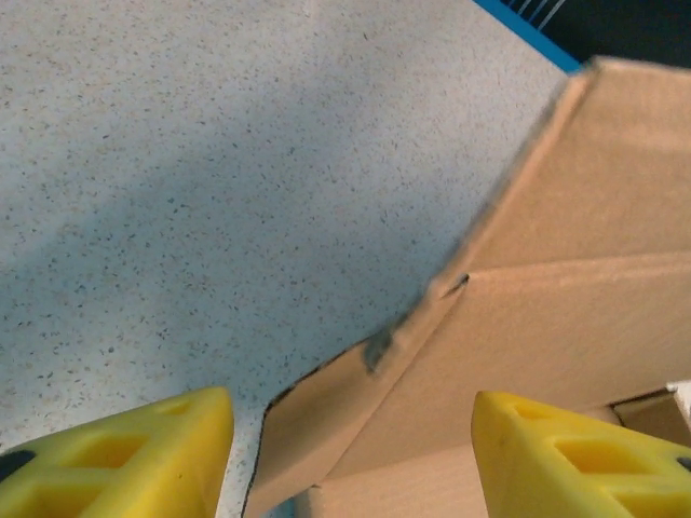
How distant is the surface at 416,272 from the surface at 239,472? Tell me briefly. The distance separating the surface at 239,472 and the surface at 416,272 is roughly 19.2 cm.
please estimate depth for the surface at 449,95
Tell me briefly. Along the camera's viewing axis, the surface at 449,95 is 45.7 cm out.
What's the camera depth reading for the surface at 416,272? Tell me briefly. Measured from the camera, the surface at 416,272 is 34.2 cm away.
